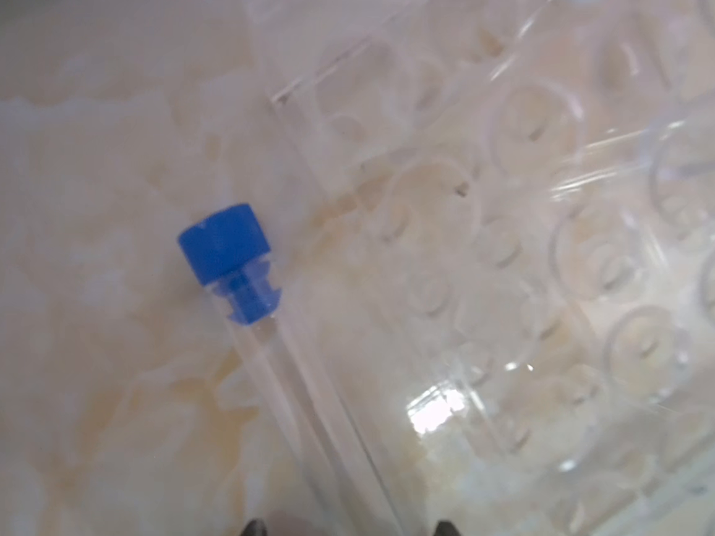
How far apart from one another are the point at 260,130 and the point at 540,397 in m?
0.09

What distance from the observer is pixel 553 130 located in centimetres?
9.9

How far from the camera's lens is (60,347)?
0.09 m

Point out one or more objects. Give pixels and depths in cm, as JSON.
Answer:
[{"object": "blue-capped tube", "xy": [282, 374], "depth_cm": 9.4}]

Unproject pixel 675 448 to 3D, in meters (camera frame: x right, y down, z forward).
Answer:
(0.082, 0.044, 0.106)

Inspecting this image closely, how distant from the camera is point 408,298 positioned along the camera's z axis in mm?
96

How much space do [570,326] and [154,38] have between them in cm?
11.0

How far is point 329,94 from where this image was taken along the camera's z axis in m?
0.09

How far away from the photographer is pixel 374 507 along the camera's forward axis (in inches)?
3.83

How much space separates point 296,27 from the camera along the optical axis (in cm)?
9.2

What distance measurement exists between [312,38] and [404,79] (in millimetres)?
21

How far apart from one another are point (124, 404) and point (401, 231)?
72mm

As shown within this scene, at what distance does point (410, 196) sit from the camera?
0.314 feet

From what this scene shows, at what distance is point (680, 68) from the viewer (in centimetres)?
10.2

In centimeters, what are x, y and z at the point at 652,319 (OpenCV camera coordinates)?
(7.3, 1.2, 10.4)
